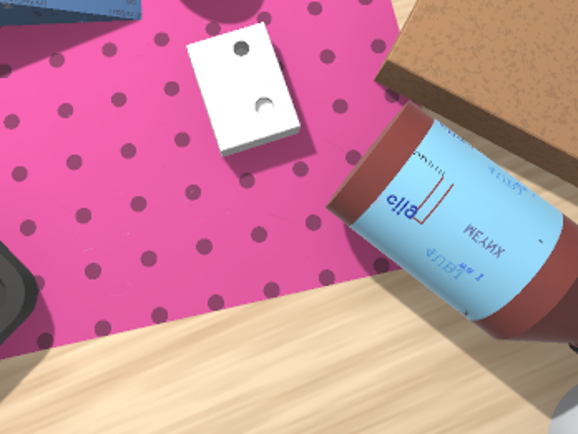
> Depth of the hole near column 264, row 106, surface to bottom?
~0.3 cm.
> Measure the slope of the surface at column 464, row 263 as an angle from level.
~38°.
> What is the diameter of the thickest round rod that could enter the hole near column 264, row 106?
~1.0 cm.
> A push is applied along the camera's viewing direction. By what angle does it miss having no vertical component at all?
~82°.
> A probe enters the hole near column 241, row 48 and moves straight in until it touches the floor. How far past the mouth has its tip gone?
~1.1 cm.
